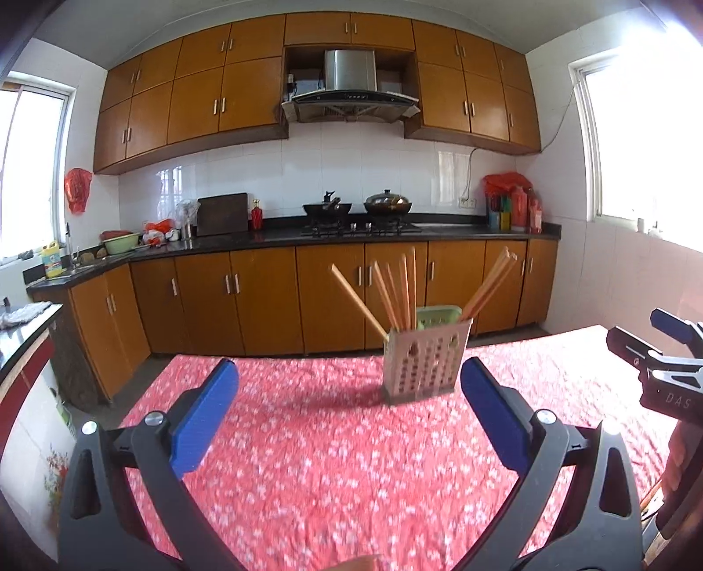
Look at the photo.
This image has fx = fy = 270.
pixel (x=329, y=469) observed depth (m) ... 0.3
range to pixel (x=440, y=504) (m) ... 0.2
pixel (x=263, y=168) observed depth (m) ... 1.8
